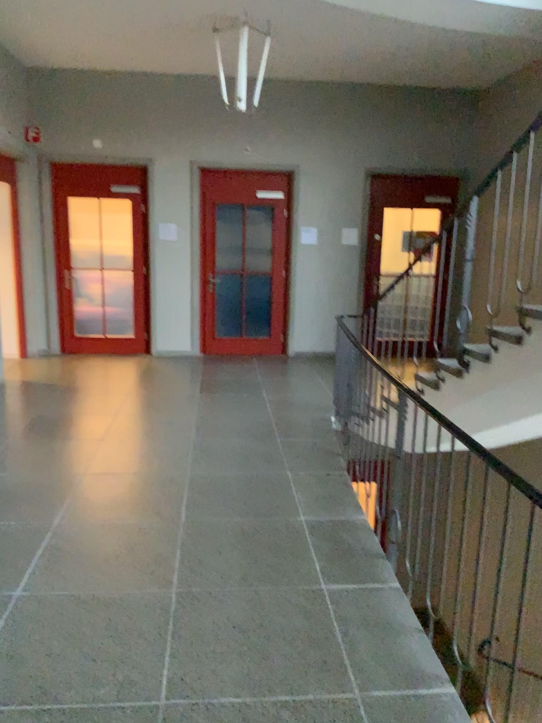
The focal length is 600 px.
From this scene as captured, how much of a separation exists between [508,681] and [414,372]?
240cm

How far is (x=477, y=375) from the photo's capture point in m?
3.66

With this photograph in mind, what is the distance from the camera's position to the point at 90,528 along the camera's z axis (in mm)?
3199

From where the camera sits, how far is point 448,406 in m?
3.93

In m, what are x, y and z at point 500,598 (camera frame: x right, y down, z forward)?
(0.70, 0.75, 1.83)

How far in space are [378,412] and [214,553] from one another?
112 cm

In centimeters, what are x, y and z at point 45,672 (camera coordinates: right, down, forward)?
(-81, 115, 216)

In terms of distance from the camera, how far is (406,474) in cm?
275

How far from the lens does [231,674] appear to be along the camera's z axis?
7.16 ft

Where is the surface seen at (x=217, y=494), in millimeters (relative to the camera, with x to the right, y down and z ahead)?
(-319, 856, 3650)

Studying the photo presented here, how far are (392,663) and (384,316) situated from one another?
2897 millimetres

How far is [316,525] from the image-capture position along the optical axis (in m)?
3.32

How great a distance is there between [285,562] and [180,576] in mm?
512

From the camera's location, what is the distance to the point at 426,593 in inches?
93.7

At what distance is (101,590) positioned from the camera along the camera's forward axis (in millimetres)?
2658

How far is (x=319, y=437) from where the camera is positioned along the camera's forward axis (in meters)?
4.67

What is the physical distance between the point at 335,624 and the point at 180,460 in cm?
192

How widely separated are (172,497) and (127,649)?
133cm
